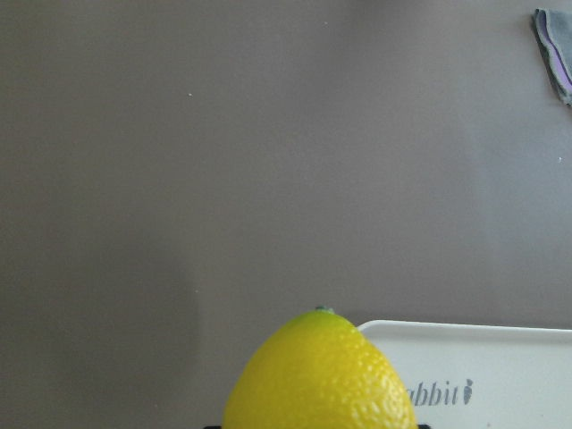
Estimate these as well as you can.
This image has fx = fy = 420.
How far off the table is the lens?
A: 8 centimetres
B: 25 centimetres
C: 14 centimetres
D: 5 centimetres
B
